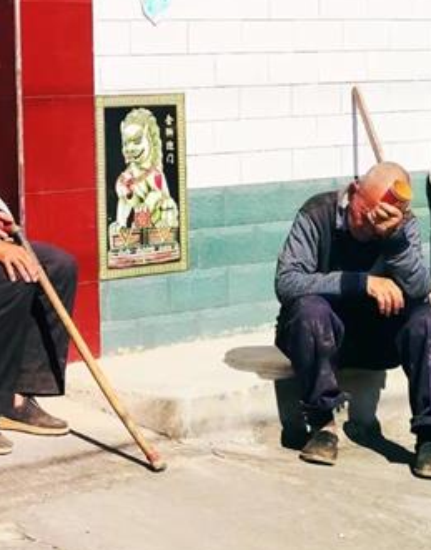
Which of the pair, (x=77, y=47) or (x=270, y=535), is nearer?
(x=270, y=535)

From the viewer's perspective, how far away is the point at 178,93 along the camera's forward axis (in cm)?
751

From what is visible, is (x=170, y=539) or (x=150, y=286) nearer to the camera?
(x=170, y=539)

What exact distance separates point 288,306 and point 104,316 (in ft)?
3.39

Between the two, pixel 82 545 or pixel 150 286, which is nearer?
pixel 82 545

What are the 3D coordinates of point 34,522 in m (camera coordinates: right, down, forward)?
(-0.56, 0.77, 5.46)

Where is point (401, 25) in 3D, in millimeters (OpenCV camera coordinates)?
(895, -1198, 8378)

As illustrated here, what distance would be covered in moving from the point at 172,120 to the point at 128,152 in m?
0.27

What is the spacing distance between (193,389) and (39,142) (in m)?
1.18

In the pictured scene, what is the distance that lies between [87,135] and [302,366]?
141 centimetres

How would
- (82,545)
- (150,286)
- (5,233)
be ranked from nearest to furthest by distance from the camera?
1. (82,545)
2. (5,233)
3. (150,286)

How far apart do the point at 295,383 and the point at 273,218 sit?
4.02 ft

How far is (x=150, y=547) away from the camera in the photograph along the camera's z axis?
5.37 meters

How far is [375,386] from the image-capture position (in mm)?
7072

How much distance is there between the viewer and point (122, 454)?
20.4 feet

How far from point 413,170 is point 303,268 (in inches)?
80.1

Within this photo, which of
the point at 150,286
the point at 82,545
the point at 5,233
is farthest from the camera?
the point at 150,286

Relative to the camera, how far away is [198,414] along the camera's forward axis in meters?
6.56

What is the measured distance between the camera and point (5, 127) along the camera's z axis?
6.98 metres

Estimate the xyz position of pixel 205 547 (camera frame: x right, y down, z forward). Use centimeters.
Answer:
(-3, 84, 542)

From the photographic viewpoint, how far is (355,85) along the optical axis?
8.17 m

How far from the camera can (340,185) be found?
27.0 feet

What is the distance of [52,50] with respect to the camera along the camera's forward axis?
6.99m
